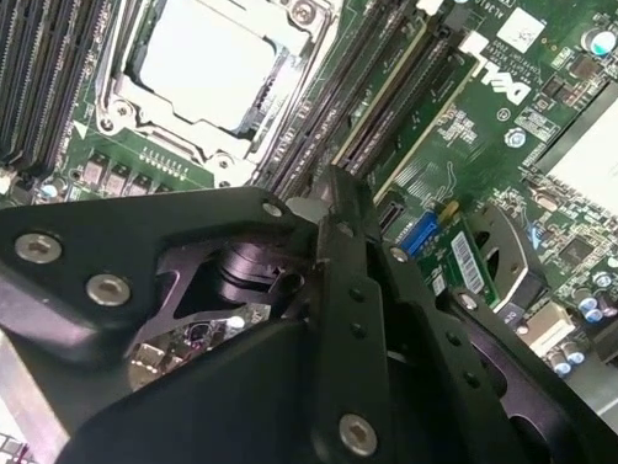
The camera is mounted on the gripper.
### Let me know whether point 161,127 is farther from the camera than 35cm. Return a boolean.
false

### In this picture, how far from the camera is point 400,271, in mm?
125mm

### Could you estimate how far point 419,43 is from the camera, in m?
0.175m

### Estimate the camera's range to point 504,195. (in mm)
211mm

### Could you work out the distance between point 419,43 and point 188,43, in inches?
3.3in

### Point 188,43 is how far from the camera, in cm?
17.9cm

